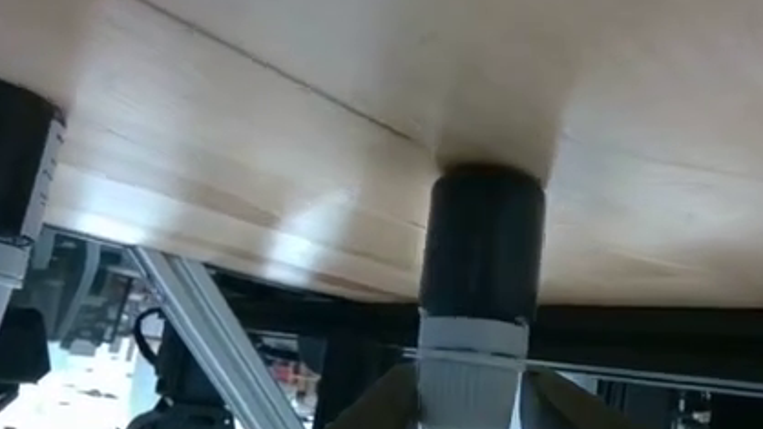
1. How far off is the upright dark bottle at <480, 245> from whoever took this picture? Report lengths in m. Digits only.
0.097
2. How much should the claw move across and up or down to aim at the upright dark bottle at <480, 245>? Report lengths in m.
0.001 left, then 0.030 up
